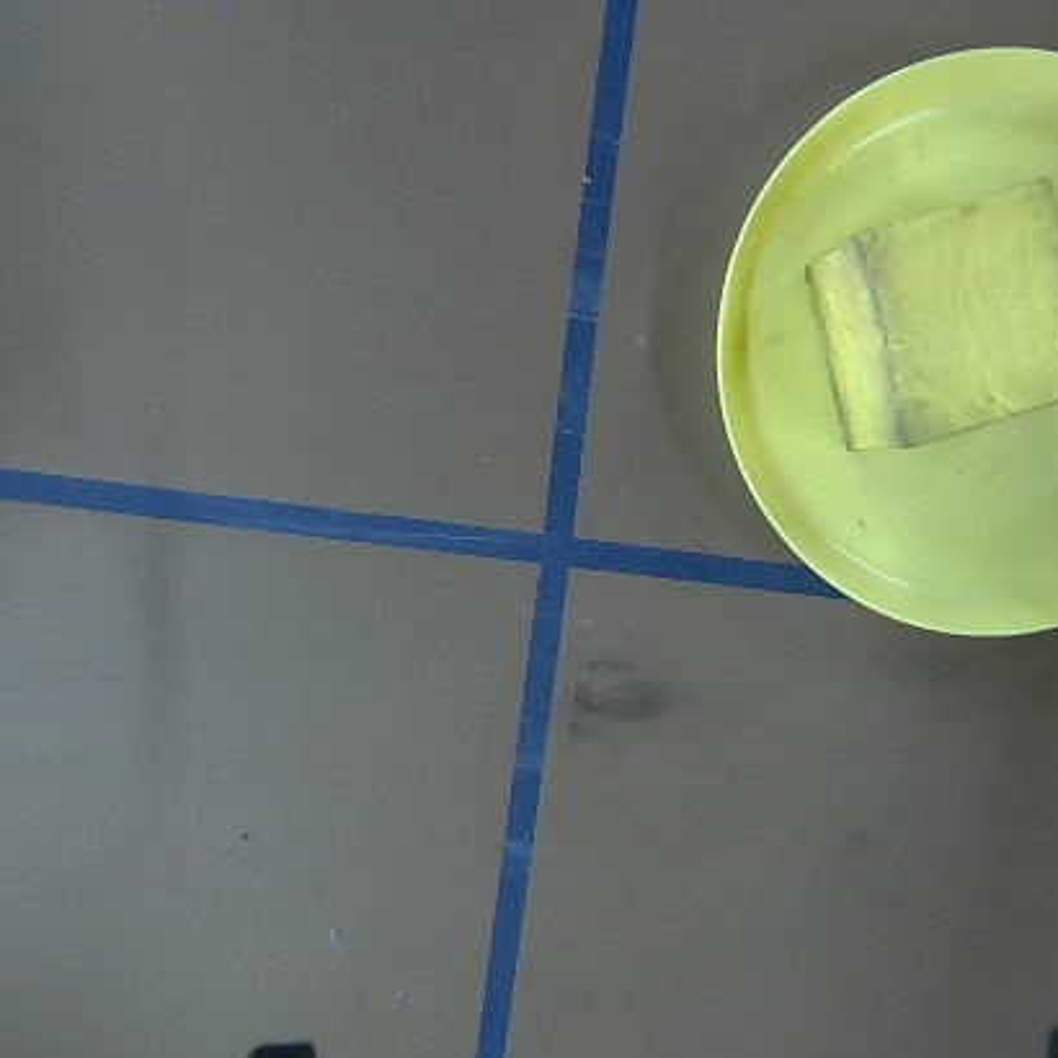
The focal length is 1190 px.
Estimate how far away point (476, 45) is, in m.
0.376
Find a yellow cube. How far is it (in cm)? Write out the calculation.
Pixel: (948, 310)
Endpoints: (920, 217), (980, 425)
Span in the image = sqrt((980 - 920)^2 + (425 - 217)^2) = 216 px
Real span ≈ 6.0 cm
Depth = focal length * real span / span in the image = 1190 * 6.0 / 216 = 33.1 cm
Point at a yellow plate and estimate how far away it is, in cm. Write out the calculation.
Pixel: (1028, 522)
Endpoints: (997, 50), (997, 633)
Span in the image = 633 - 50 = 583 px
Real span ≈ 18.3 cm
Depth = focal length * real span / span in the image = 1190 * 18.3 / 583 = 37.4 cm
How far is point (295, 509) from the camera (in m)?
0.391
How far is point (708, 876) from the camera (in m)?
0.416
